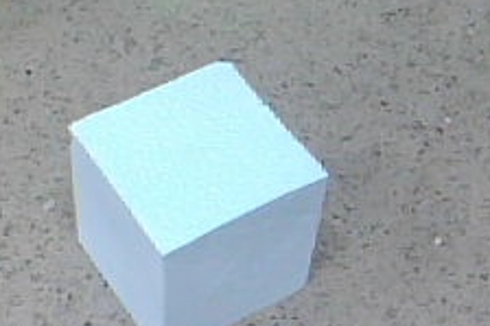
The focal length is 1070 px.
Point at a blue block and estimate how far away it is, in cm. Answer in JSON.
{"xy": [197, 198], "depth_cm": 32.0}
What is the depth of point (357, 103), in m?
0.425
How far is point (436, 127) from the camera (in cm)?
42.0
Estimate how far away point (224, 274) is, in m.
0.336
